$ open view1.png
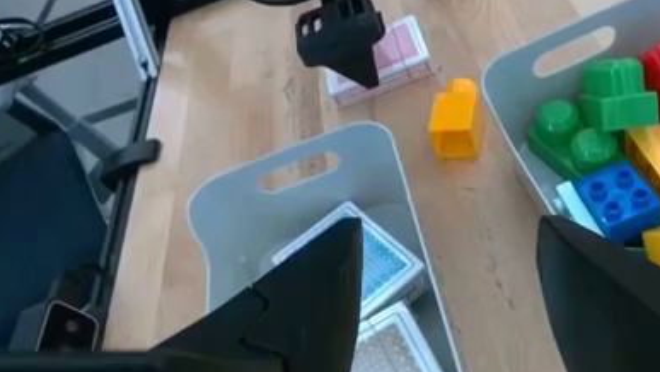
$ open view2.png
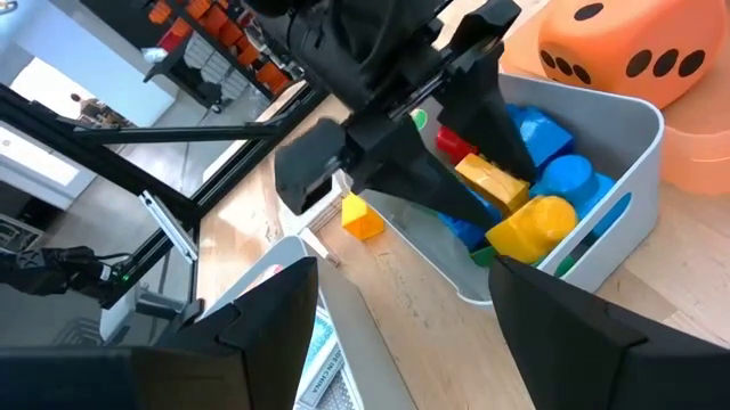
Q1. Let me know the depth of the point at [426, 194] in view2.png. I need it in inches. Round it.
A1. 8 in

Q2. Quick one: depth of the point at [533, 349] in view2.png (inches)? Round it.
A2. 3 in

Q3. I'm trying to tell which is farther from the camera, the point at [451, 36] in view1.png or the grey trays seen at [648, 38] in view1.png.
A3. the point at [451, 36] in view1.png

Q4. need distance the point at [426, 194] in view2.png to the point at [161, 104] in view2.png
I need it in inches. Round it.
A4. 211 in

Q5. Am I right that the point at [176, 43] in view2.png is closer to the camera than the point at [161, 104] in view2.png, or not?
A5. yes

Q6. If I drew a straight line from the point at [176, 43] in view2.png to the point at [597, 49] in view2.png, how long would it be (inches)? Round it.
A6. 152 in

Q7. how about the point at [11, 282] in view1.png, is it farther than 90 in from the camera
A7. no

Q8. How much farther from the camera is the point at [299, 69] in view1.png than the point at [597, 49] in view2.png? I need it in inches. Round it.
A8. 12 in

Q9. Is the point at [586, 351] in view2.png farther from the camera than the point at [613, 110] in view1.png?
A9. no

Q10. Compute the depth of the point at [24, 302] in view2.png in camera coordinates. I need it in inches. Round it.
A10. 38 in

